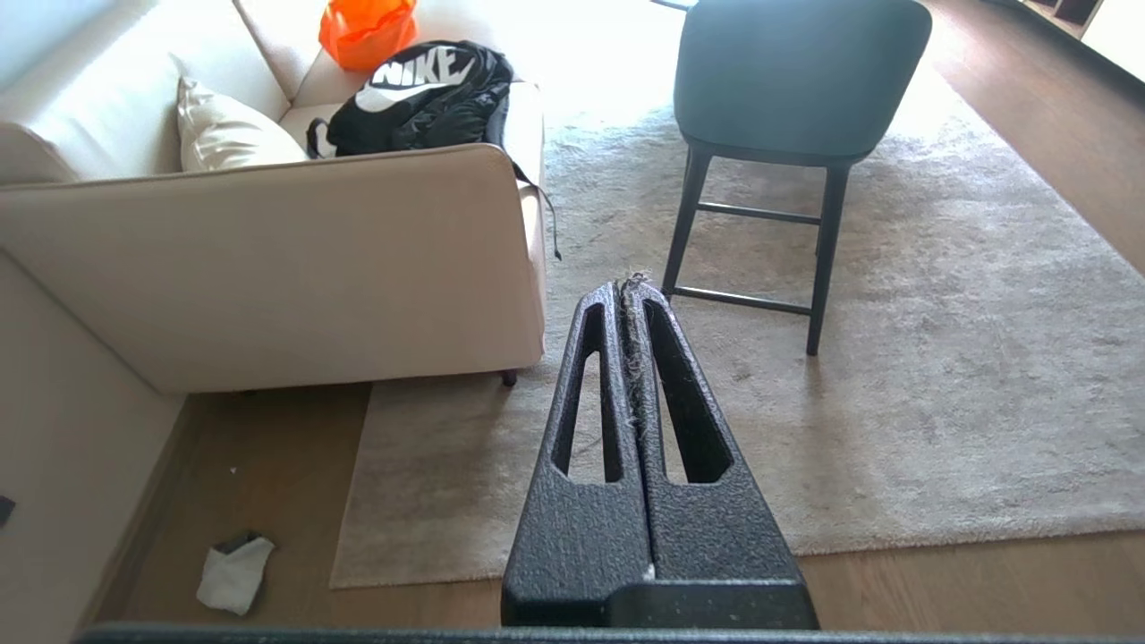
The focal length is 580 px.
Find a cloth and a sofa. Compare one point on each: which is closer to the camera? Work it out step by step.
Cloth: pixel (234, 573), depth ≈ 109.5 cm
Sofa: pixel (269, 260), depth ≈ 97.4 cm
Compare the depths: 97.4 < 109.5
Closer: sofa
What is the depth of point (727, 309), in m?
1.49
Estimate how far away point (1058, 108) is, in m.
1.99
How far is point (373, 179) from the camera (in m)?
0.87
